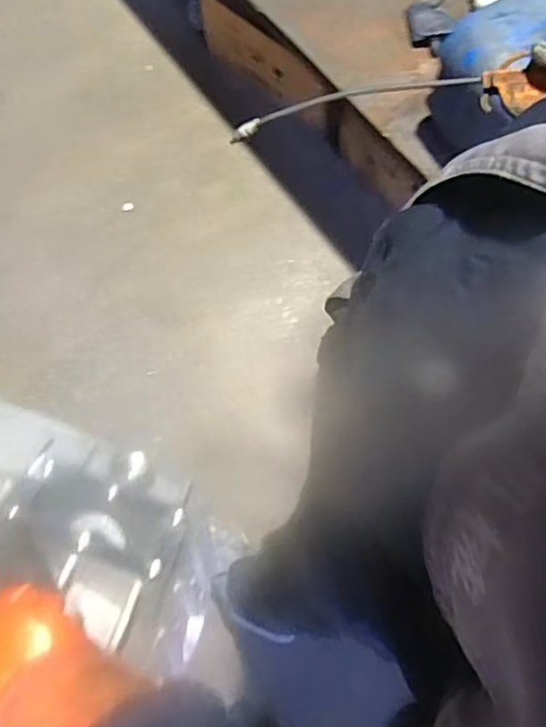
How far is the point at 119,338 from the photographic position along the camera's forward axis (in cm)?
142.4

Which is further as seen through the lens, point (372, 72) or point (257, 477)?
point (257, 477)

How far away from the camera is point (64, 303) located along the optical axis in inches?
57.72

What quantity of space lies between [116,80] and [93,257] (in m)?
0.502

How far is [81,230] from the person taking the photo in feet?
4.954

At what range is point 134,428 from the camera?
136.0 centimetres

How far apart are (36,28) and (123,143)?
0.439 meters

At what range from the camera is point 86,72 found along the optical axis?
1606mm

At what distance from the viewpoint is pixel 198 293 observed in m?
1.454

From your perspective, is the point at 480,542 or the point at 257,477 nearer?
the point at 480,542

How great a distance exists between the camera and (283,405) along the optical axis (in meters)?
1.413

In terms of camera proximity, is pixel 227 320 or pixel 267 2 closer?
pixel 267 2

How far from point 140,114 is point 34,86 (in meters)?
0.300

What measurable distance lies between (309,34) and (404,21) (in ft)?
0.589

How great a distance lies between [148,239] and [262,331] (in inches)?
13.66

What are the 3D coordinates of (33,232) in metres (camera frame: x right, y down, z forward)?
(-0.560, -0.324, 1.514)

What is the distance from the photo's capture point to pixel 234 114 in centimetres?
154.9

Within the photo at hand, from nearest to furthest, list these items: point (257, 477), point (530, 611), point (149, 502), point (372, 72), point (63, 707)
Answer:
1. point (530, 611)
2. point (63, 707)
3. point (149, 502)
4. point (372, 72)
5. point (257, 477)

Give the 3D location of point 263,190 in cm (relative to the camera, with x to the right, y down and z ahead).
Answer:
(-2.4, -42.2, 149.2)

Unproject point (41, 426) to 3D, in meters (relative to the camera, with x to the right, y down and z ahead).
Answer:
(-0.172, 0.037, 0.519)

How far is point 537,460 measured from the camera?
172 mm

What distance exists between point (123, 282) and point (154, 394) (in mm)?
270

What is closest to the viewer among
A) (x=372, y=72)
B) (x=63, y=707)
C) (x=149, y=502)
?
(x=63, y=707)
